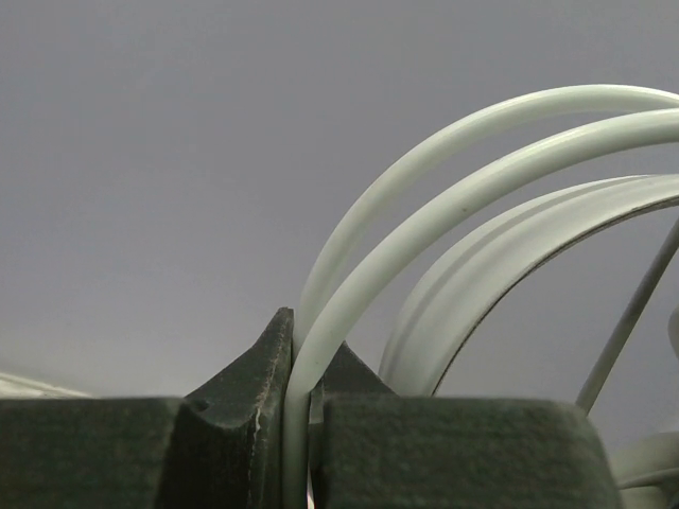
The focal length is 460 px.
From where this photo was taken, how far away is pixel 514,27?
About 50.2 cm.

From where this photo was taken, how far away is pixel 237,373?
About 8.9 cm.

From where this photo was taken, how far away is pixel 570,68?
About 51.8 cm.

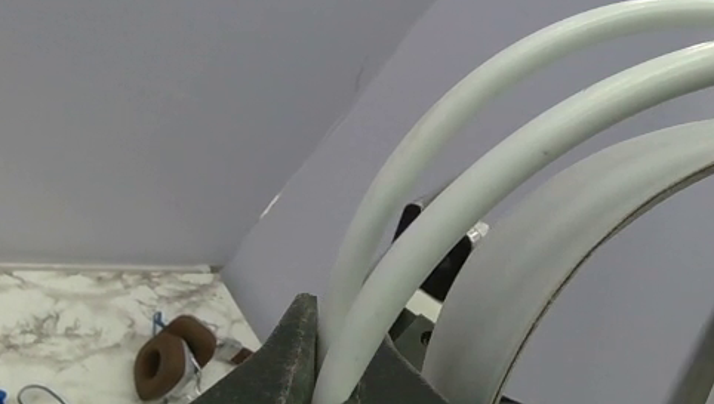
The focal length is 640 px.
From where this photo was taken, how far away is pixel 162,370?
About 76.7 cm.

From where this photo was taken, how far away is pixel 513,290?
About 11.8 cm.

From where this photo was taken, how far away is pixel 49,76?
About 66.4 cm.

